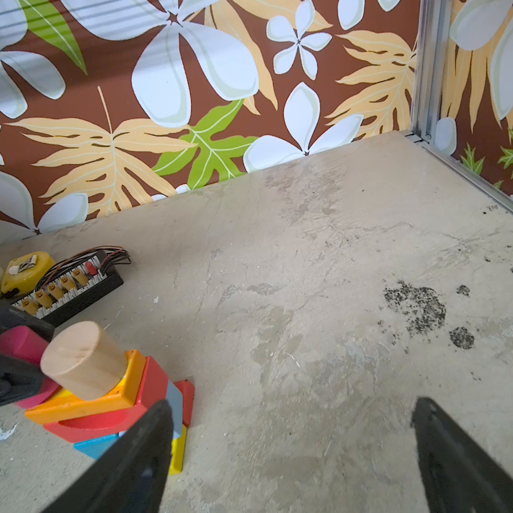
After exchanging the two side halves of this picture, would the left half contain the part of the black connector board at column 71, row 288? no
Is the pixel column number of the pink cylinder at column 18, row 346 lower than that of the image's centre column? yes
If the gripper is at the image centre, which way, right or left, must it move in the image to get away from the black connector board at column 71, row 288? right
